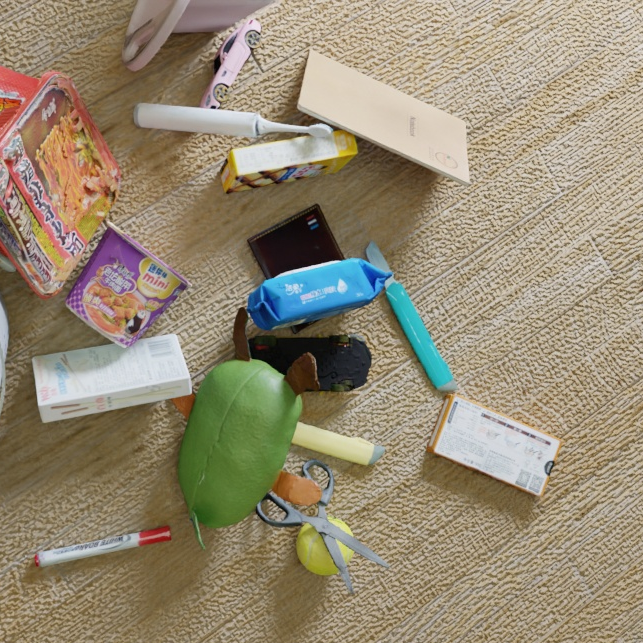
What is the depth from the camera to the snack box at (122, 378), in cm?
97.0
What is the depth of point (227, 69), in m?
1.004
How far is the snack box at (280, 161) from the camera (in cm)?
101.9
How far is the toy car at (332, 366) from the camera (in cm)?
103.9
